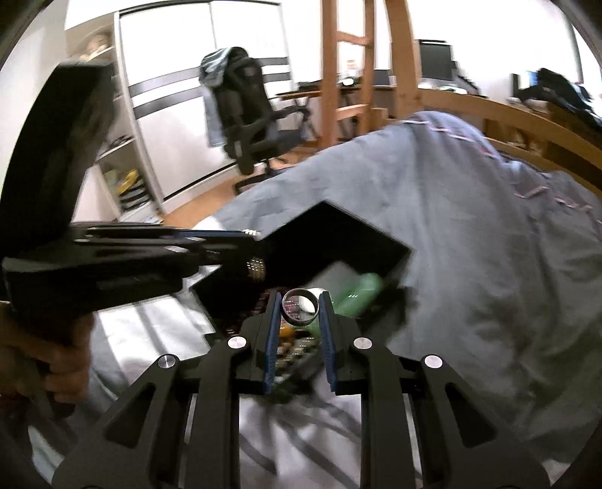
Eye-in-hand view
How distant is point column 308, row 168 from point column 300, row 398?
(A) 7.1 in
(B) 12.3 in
(B)

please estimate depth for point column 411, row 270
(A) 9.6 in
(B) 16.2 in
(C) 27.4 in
(A)

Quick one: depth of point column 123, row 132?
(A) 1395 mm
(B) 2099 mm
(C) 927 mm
(A)

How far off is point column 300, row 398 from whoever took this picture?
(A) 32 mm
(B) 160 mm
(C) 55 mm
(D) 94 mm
(B)

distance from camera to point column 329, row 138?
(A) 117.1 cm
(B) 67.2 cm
(B)

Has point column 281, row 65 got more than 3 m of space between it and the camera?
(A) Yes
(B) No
(B)

